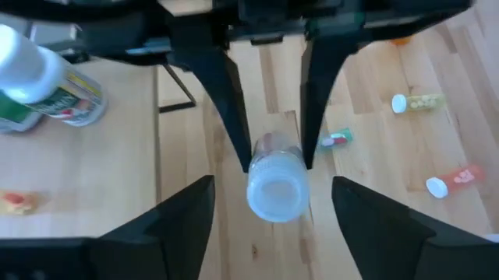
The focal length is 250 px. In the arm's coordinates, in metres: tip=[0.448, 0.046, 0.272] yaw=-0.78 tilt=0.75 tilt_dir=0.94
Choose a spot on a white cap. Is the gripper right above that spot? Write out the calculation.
White cap: at (277, 181)
Going straight down, the gripper lands at: (276, 192)
Gap right in the image: about 0.001 m
Gap up in the image: about 0.005 m
Image right, in the arm's axes = (cos(yaw), sin(yaw)) = (cos(-0.78), sin(-0.78)) = (0.711, -0.703)
Image up, in the arm's axes = (-sin(yaw), cos(yaw)) = (0.703, 0.711)
Move = gap right * image right + gap up * image up = 0.001 * (0.711, -0.703) + 0.005 * (0.703, 0.711) = (0.004, 0.003) m
Target = tip + move = (0.448, 0.046) + (0.004, 0.003) = (0.452, 0.049) m
Length of the move = sqrt(0.004^2 + 0.003^2) = 0.005 m
Lined up (within 0.02 m)? 0.005 < 0.02, so yes
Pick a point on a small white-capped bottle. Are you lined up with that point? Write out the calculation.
Small white-capped bottle: at (42, 82)
Going straight down, the gripper lands at: (276, 192)
Gap right in the image: about -0.179 m
Gap up in the image: about 0.093 m
Image right, in the arm's axes = (cos(yaw), sin(yaw)) = (cos(-0.78), sin(-0.78)) = (0.711, -0.703)
Image up, in the arm's axes = (-sin(yaw), cos(yaw)) = (0.703, 0.711)
Move = gap right * image right + gap up * image up = -0.179 * (0.711, -0.703) + 0.093 * (0.703, 0.711) = (-0.062, 0.192) m
Target = tip + move = (0.448, 0.046) + (-0.062, 0.192) = (0.386, 0.238) m
Length of the move = sqrt((-0.062)^2 + 0.192^2) = 0.202 m
Lined up (within 0.02 m)? 0.202 >= 0.02, so no
